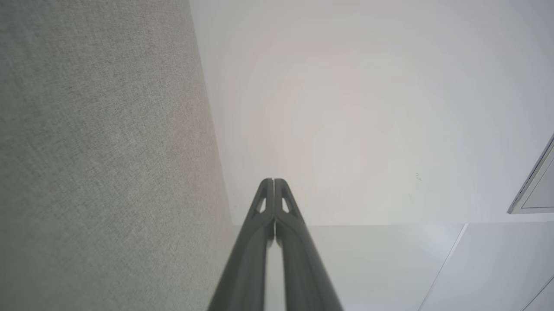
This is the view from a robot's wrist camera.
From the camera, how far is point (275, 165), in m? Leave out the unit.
0.737
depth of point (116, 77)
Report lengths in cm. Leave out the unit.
18.9
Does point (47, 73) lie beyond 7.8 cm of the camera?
yep
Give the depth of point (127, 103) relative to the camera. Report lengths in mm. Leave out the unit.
201
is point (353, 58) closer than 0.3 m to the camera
nope
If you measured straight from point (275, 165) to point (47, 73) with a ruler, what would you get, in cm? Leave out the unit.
63.3
